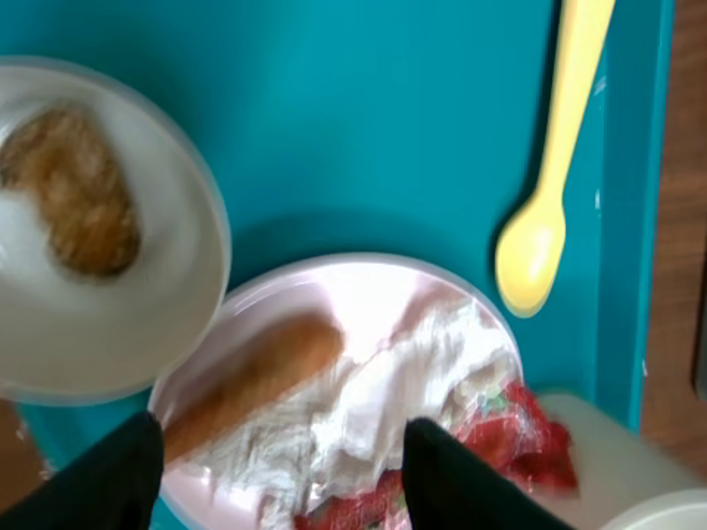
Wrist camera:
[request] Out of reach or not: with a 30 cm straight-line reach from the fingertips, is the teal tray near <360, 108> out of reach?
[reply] no
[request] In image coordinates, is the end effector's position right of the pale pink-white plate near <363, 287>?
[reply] no
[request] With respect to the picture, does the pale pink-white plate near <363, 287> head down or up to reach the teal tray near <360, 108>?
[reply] up
